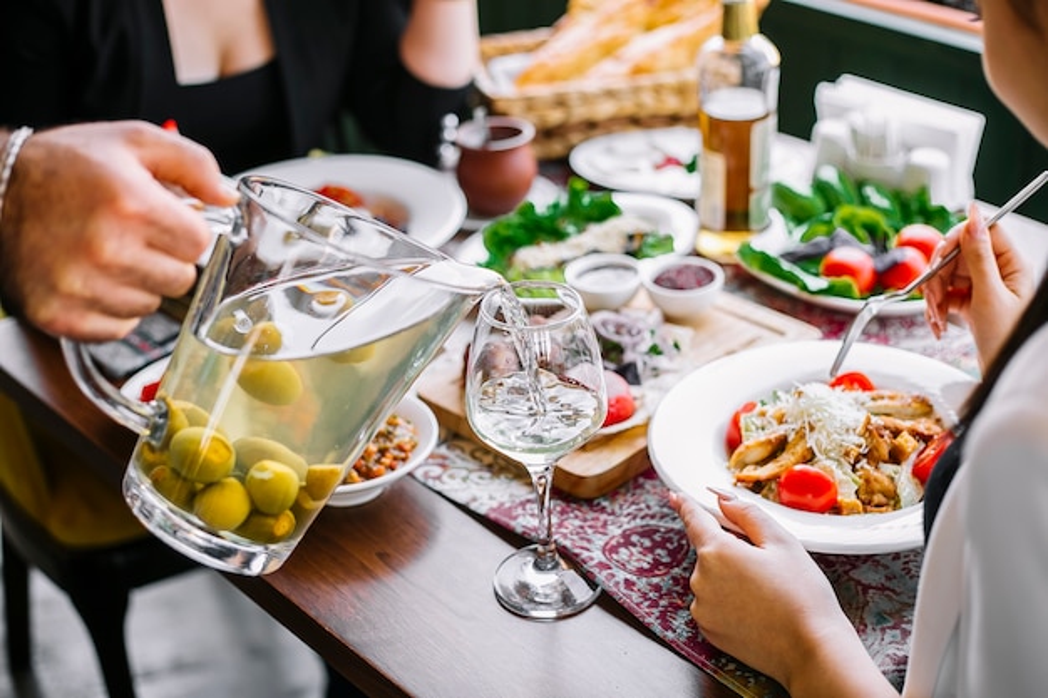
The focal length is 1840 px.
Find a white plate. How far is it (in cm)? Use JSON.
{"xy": [762, 375], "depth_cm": 143.4}
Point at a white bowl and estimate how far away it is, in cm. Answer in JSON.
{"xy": [409, 466], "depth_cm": 133.5}
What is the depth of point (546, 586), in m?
1.257
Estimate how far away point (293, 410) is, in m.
1.137
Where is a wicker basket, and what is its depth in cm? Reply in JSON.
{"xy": [585, 99], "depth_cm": 190.7}
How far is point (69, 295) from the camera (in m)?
1.332
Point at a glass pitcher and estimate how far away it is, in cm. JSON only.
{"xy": [280, 370], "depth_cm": 113.4}
